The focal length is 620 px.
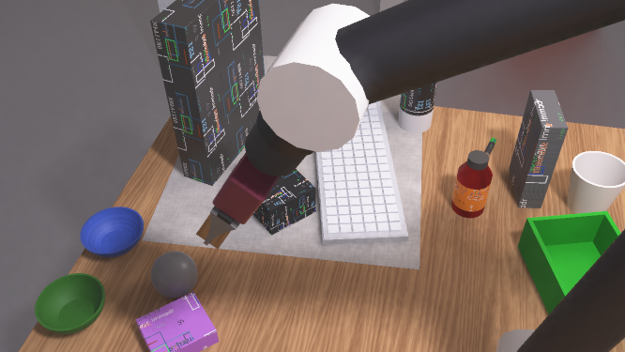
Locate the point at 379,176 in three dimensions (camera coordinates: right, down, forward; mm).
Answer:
(111, 2, 1046)

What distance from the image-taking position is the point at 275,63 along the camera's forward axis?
1.351 ft

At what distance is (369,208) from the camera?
0.989m

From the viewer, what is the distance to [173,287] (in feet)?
2.781

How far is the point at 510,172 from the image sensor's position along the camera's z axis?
41.94 inches

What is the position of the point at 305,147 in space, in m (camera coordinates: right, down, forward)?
(-0.005, -0.020, 0.443)

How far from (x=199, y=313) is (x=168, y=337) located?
0.173ft

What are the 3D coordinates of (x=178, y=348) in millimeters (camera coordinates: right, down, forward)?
(-173, 224, 796)

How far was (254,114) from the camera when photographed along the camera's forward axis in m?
1.128

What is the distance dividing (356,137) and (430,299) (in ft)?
1.139

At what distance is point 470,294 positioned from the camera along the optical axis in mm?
890

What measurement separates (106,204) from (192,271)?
5.295 ft

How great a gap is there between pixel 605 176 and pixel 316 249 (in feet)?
1.519

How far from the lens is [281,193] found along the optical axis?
960mm

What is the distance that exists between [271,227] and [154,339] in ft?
0.824

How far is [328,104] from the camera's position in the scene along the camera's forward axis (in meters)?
0.410

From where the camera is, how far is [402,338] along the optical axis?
83.9 centimetres
